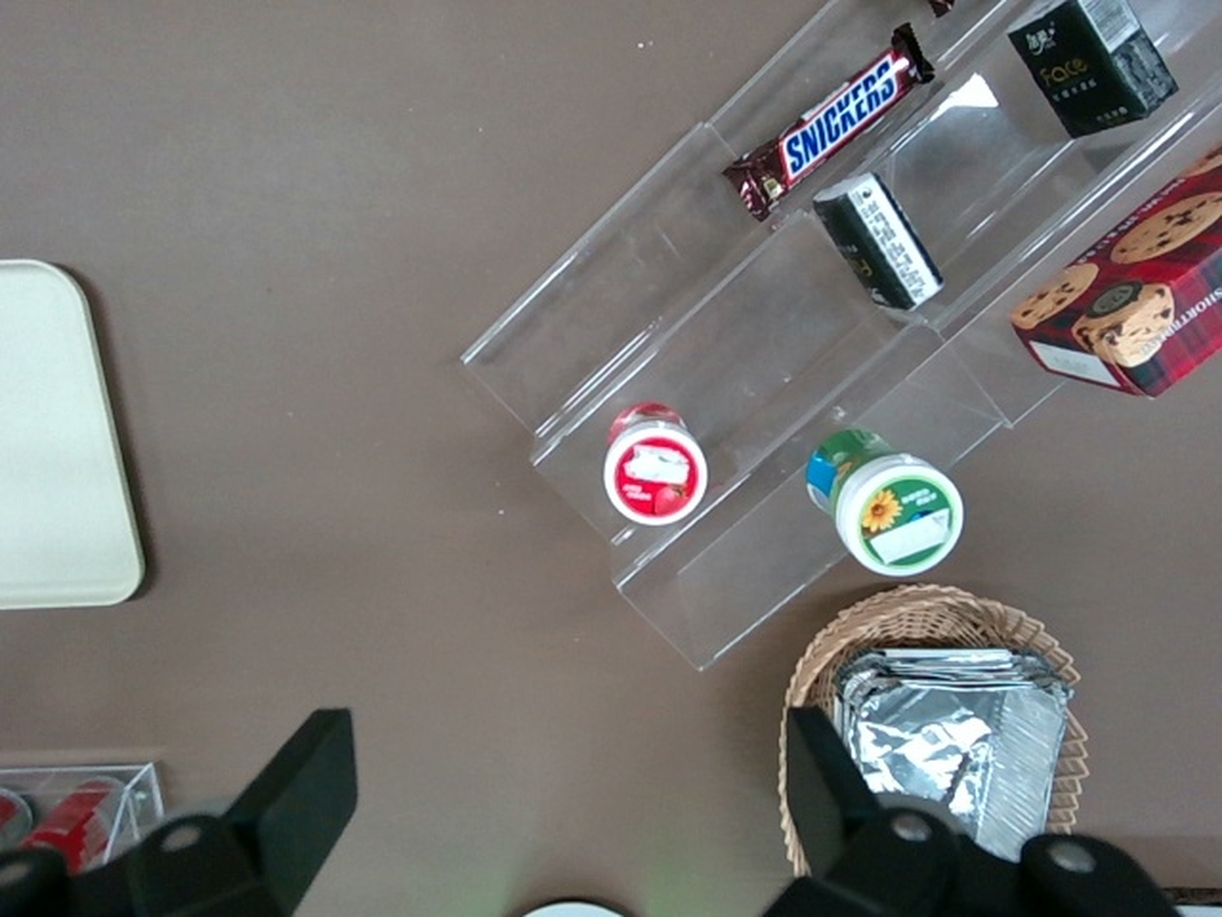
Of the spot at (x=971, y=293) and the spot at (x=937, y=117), the spot at (x=971, y=293) is higher.
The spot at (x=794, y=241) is eight centimetres above the work surface.
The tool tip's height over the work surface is forty-one centimetres.
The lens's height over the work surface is fifty-five centimetres.
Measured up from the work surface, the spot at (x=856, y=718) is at eight centimetres.
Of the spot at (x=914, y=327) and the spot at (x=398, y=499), the spot at (x=398, y=499) is lower.
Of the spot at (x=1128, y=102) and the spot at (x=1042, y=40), the spot at (x=1042, y=40) is lower.
